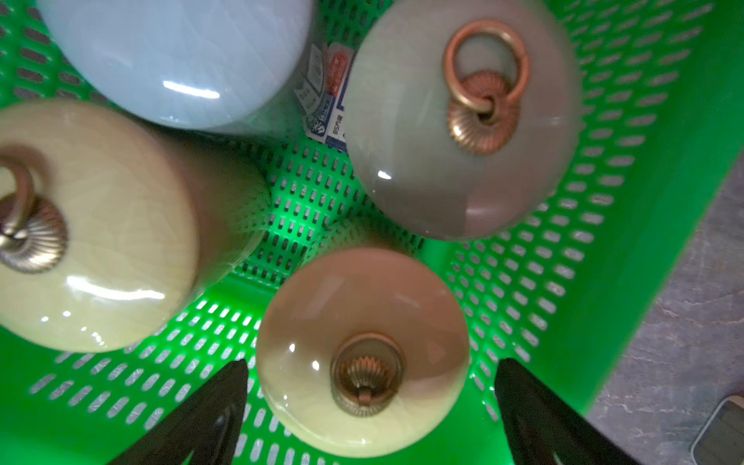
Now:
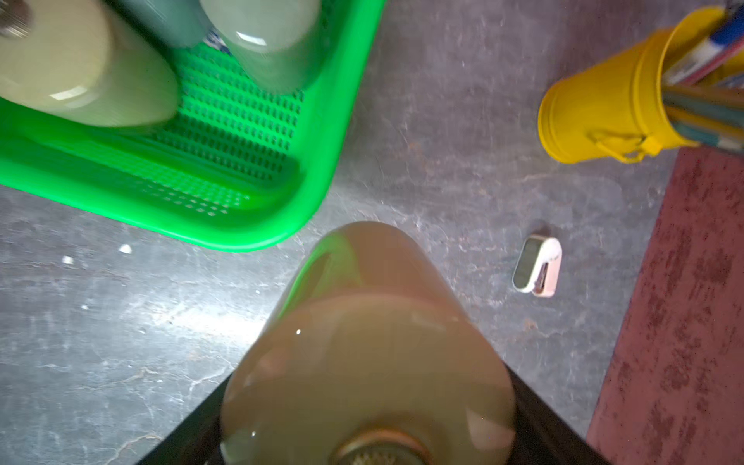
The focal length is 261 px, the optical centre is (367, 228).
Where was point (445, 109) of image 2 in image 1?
hidden
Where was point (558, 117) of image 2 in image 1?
out of view
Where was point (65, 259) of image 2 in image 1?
hidden
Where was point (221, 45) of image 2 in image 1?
[327, 137]
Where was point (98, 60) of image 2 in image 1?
[179, 281]
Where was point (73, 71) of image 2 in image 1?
[140, 309]
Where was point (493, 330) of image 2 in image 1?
out of view
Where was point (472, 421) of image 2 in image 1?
moved
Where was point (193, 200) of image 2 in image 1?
hidden
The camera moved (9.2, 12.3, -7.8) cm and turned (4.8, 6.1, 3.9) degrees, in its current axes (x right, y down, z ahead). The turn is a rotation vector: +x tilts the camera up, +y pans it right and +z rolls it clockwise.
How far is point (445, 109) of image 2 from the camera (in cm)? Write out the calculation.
In image 1: hidden, so can't triangulate
Estimated depth ≈ 28.9 cm
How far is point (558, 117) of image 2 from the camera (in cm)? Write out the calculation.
In image 1: out of view, so can't triangulate
Estimated depth ≈ 28.2 cm
